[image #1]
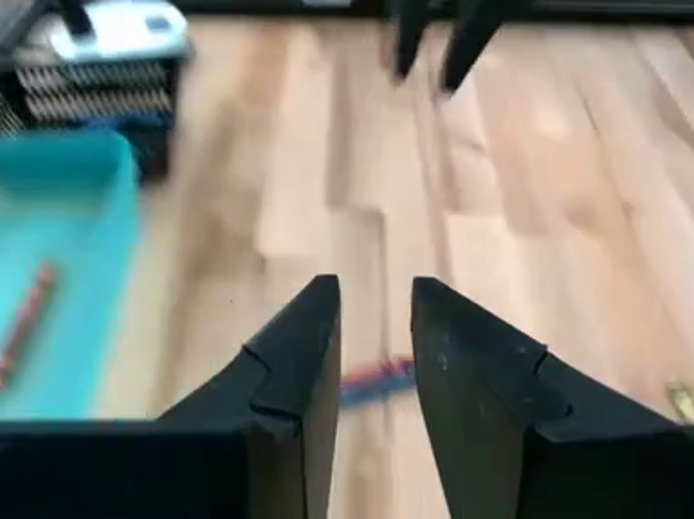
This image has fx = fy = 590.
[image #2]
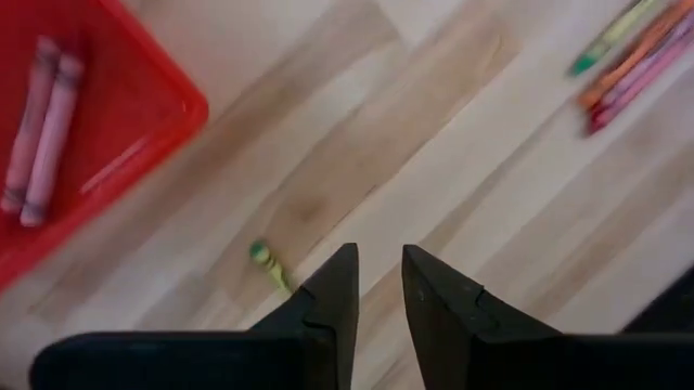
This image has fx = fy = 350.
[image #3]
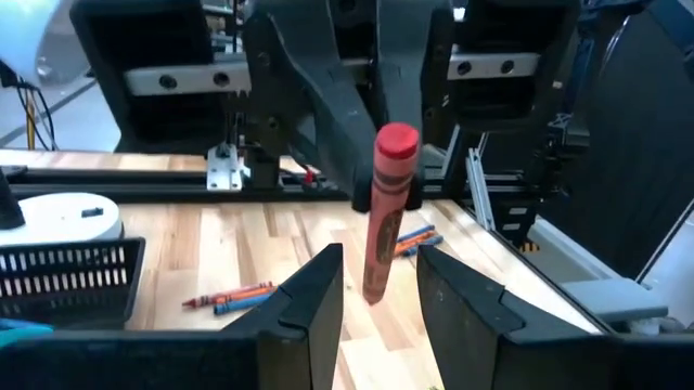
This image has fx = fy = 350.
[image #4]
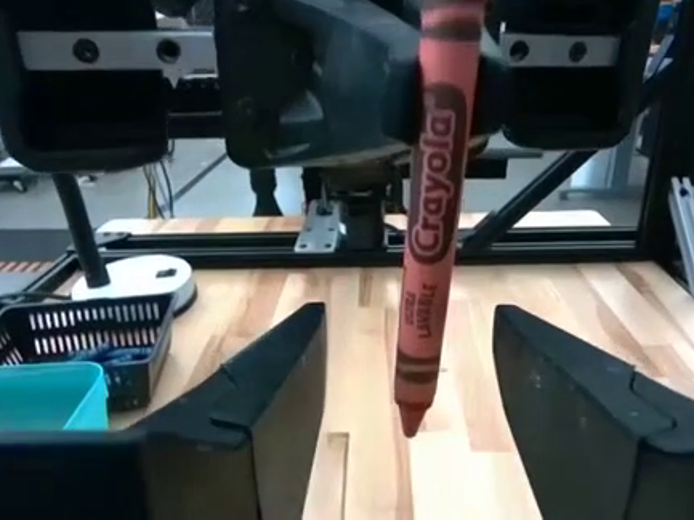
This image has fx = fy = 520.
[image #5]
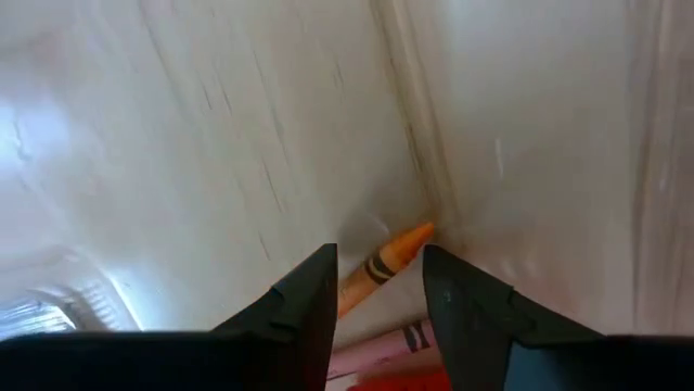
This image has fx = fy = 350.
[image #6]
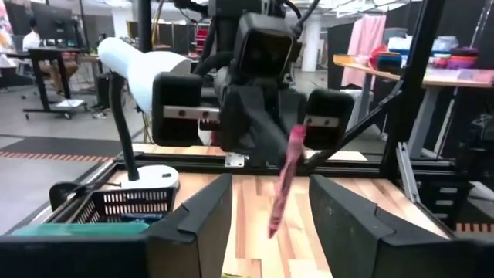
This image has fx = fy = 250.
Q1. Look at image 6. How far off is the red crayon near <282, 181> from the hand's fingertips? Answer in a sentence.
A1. It measures 61 mm.

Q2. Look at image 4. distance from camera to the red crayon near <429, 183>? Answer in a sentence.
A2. It's roughly 79 mm from the lens.

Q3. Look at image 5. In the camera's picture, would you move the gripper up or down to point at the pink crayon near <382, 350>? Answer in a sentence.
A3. The answer is down.

